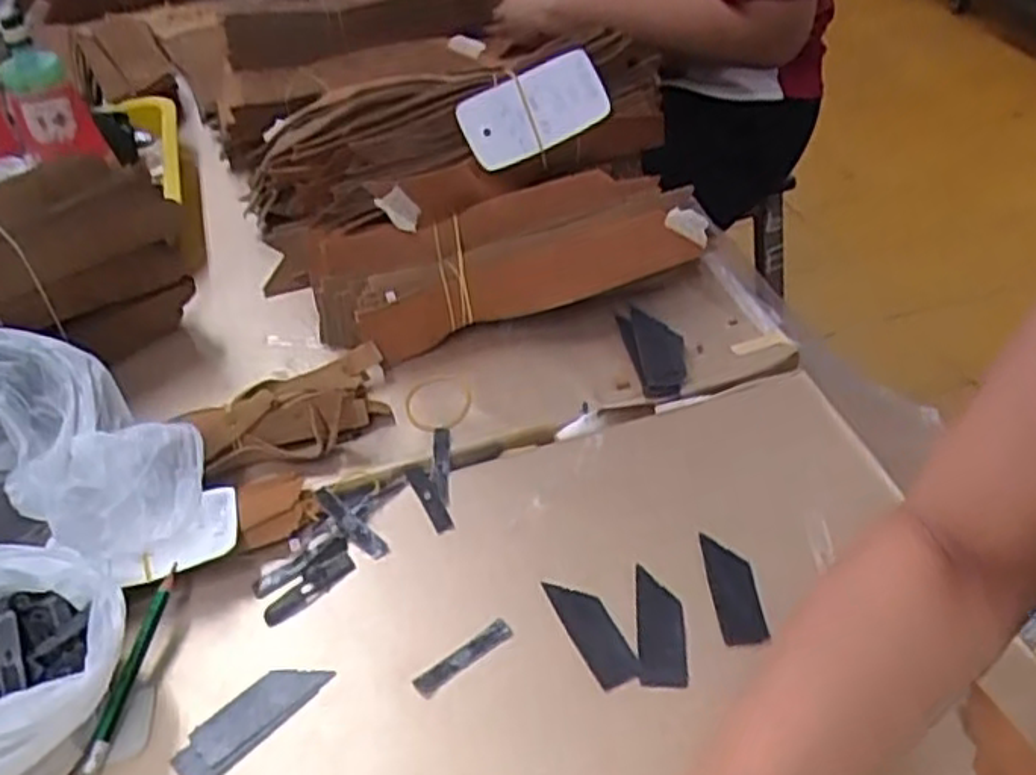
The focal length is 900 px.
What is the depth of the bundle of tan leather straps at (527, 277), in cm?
61.8
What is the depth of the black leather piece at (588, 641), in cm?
44.8
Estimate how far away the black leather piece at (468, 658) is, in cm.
44.0
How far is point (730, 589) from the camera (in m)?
0.460
